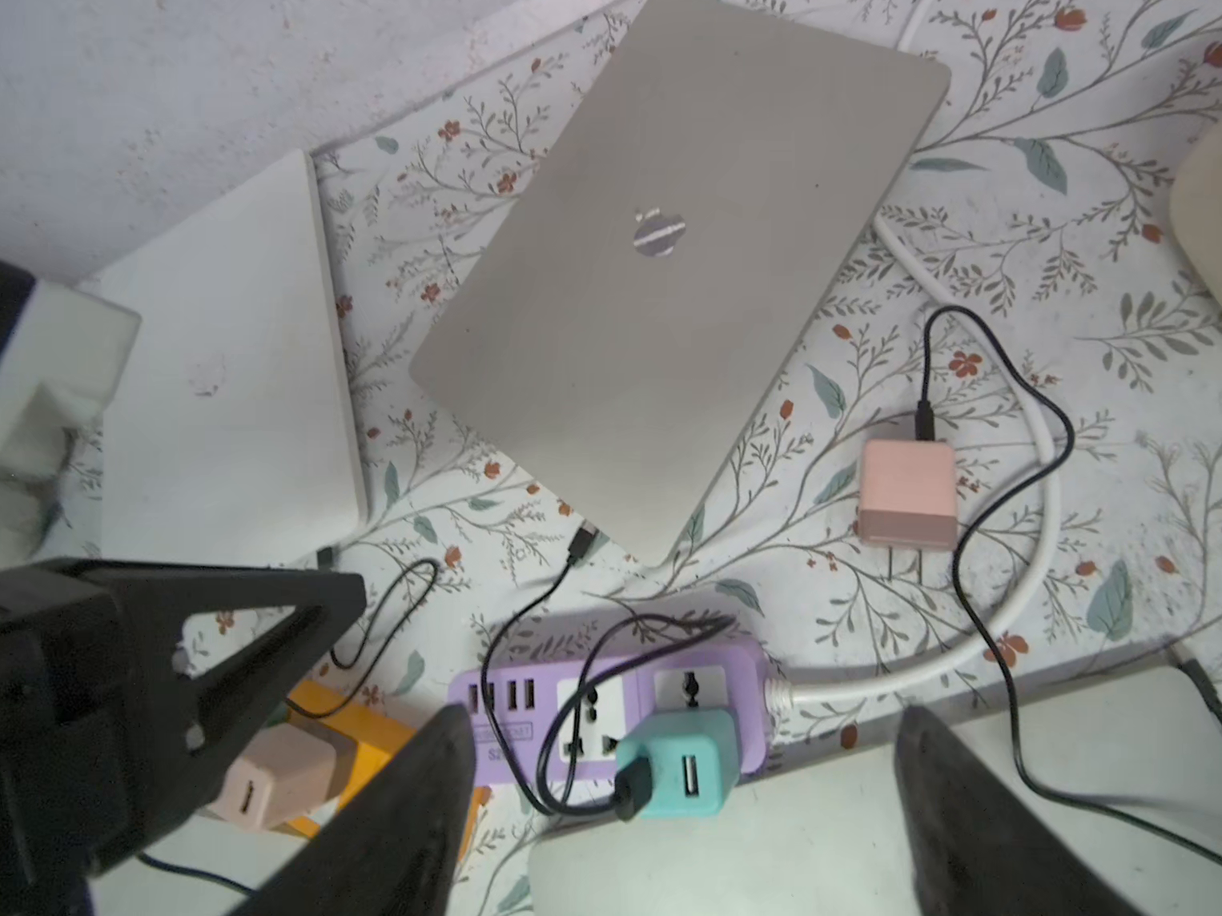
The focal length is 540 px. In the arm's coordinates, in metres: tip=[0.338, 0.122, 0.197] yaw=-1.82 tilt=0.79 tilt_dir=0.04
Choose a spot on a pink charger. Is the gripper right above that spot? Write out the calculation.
Pink charger: at (908, 496)
Going straight down, the gripper lands at: (791, 655)
Offset right in the image ~ 0.059 m
Offset up in the image ~ 0.067 m
Image right, in the arm's axes = (cos(yaw), sin(yaw)) = (cos(-1.82), sin(-1.82)) = (-0.247, -0.969)
Image up, in the arm's axes = (-sin(yaw), cos(yaw)) = (0.969, -0.247)
Move = offset right * image right + offset up * image up = 0.059 * (-0.247, -0.969) + 0.067 * (0.969, -0.247) = (0.050, -0.074) m
Goal = tip + move = (0.338, 0.122) + (0.050, -0.074) = (0.388, 0.048) m
Length of the move = sqrt(0.050**2 + (-0.074)**2) = 0.089 m
Lined up (within 0.02 m)? 0.089 >= 0.02, so no
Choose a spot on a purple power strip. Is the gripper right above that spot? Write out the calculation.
Purple power strip: at (528, 686)
Going straight down, the gripper lands at: (791, 655)
Offset right in the image ~ -0.126 m
Offset up in the image ~ -0.016 m
Image right, in the arm's axes = (cos(yaw), sin(yaw)) = (cos(-1.82), sin(-1.82)) = (-0.247, -0.969)
Image up, in the arm's axes = (-sin(yaw), cos(yaw)) = (0.969, -0.247)
Move = offset right * image right + offset up * image up = -0.126 * (-0.247, -0.969) + (-0.016) * (0.969, -0.247) = (0.016, 0.126) m
Goal = tip + move = (0.338, 0.122) + (0.016, 0.126) = (0.354, 0.248) m
Length of the move = sqrt(0.016**2 + 0.126**2) = 0.127 m
Lined up (within 0.02 m)? 0.127 >= 0.02, so no
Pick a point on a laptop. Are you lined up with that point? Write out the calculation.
Laptop: at (614, 335)
Going straight down, the gripper lands at: (791, 655)
Offset right in the image ~ -0.092 m
Offset up in the image ~ 0.163 m
Image right, in the arm's axes = (cos(yaw), sin(yaw)) = (cos(-1.82), sin(-1.82)) = (-0.247, -0.969)
Image up, in the arm's axes = (-sin(yaw), cos(yaw)) = (0.969, -0.247)
Move = offset right * image right + offset up * image up = -0.092 * (-0.247, -0.969) + 0.163 * (0.969, -0.247) = (0.181, 0.049) m
Goal = tip + move = (0.338, 0.122) + (0.181, 0.049) = (0.519, 0.171) m
Length of the move = sqrt(0.181**2 + 0.049**2) = 0.188 m
Lined up (within 0.02 m)? 0.188 >= 0.02, so no
